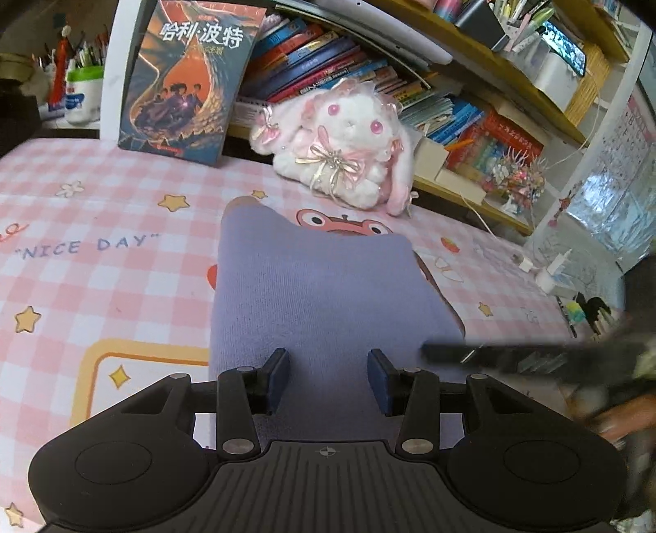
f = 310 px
How much greater is the camera distance to pixel (591, 322) than to pixel (138, 190)?
roughly 19.5 centimeters

